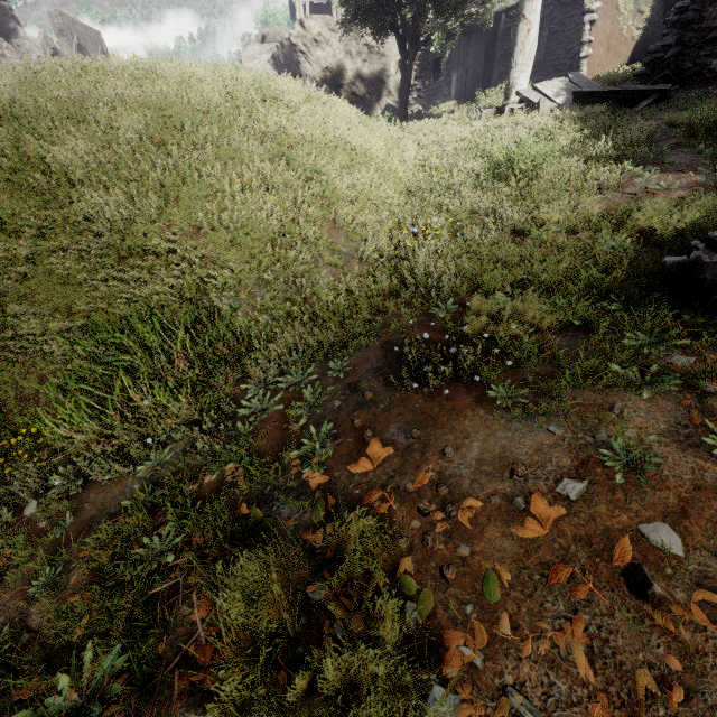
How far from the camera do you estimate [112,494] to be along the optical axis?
90.7 inches

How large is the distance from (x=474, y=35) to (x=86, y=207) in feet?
60.4

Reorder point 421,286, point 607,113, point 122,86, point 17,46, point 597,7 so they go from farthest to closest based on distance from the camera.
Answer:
point 17,46, point 597,7, point 607,113, point 122,86, point 421,286

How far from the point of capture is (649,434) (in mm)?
1629

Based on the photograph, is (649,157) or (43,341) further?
(649,157)

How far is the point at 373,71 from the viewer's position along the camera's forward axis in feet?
60.8

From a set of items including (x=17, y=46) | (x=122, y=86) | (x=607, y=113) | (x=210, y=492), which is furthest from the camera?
(x=17, y=46)

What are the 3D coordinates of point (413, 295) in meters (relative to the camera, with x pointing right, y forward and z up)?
(0.49, 3.17, 0.56)

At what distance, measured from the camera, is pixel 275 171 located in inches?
157

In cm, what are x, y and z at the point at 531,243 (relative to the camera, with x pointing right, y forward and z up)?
(152, 314, 101)

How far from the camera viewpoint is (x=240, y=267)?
3322 millimetres

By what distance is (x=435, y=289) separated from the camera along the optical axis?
9.90 ft

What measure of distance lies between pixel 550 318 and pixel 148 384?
9.25 feet

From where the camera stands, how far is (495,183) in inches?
177

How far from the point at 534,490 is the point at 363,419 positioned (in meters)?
0.98

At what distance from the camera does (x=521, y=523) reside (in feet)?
4.87

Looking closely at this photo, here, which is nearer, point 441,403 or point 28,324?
point 441,403

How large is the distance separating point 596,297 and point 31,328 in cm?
479

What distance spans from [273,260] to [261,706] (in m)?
2.99

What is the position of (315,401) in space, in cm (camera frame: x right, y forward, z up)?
(-29, 241, -29)

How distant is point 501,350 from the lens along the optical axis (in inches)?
89.3

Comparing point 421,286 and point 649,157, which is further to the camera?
point 649,157

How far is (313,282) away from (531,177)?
3343mm
